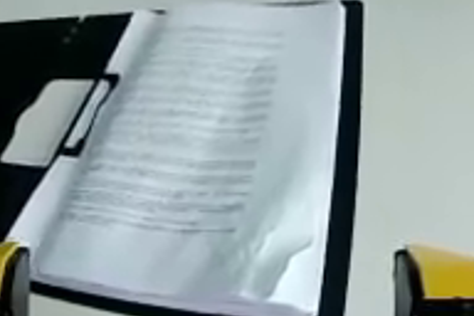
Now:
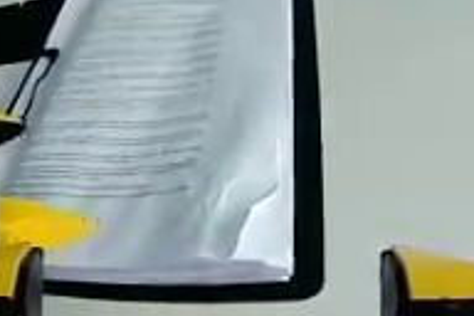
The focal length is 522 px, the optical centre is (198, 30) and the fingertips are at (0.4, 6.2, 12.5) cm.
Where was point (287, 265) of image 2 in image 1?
[313, 309]
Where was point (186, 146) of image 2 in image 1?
[236, 191]
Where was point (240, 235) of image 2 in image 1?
[278, 282]
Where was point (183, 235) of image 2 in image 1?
[228, 275]
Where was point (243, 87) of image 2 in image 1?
[292, 140]
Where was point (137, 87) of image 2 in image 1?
[193, 126]
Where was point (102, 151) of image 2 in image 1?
[158, 185]
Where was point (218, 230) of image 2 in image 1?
[259, 274]
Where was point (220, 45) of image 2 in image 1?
[274, 94]
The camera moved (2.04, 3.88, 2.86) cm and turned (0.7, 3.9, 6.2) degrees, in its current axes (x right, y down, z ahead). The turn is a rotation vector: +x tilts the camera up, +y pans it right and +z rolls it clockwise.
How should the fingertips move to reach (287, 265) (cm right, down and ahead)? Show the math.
In image 1: (313, 309)
Lens distortion: too large to triangulate
Depth: about 22.2 cm
Right of the camera: about 4.1 cm
Down from the camera: about 10.9 cm
From the fingertips = (right, down, depth) - fingertips = (4.1, 10.9, 22.2) - (0.4, 6.2, 12.5) = (3.7, 4.7, 9.7) cm
Between the fingers? no
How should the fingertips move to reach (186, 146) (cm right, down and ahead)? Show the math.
In image 1: (236, 191)
Lens distortion: too large to triangulate
Depth: about 29.7 cm
Right of the camera = (x - centre x) * depth / focal length = (186 - 198) * 29.7 / 522 = -0.7 cm
Down from the camera = (y - centre y) * depth / focal length = (146 - 30) * 29.7 / 522 = 6.6 cm
From the fingertips = (right, down, depth) - fingertips = (-0.7, 6.6, 29.7) - (0.4, 6.2, 12.5) = (-1.1, 0.4, 17.2) cm
Between the fingers? no
